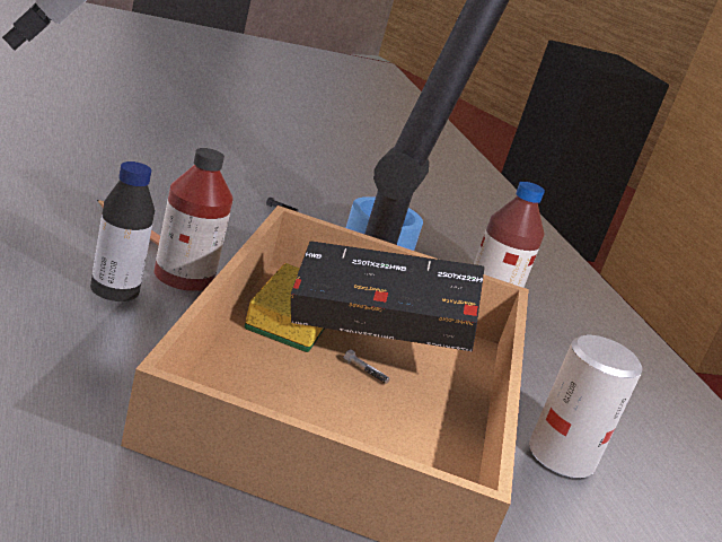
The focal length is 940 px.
### Please compute the straight-line distance between the bolt at (364, 366) and the spot at (274, 260).
~22 centimetres.

### Is the bottle at (513, 237) less than 50 centimetres out from the lens?
Nope.

### What's the z-distance of the bolt at (364, 366) from the camera?
~94 centimetres.

